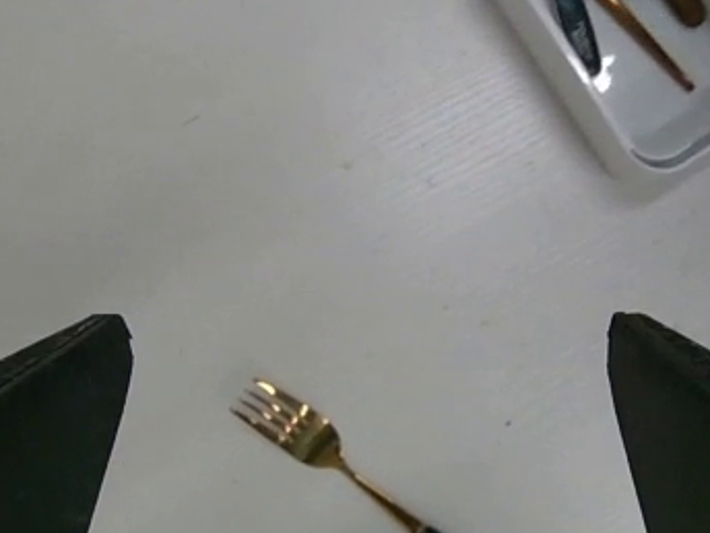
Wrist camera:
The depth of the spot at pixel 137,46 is 16 inches.
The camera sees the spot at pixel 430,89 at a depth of 16 inches.
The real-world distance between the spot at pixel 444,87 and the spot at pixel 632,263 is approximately 5 inches.
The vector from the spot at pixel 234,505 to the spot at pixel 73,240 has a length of 6 inches.
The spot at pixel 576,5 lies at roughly 15 inches from the camera.
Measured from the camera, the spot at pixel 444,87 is 16 inches away.
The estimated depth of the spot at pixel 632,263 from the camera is 15 inches.
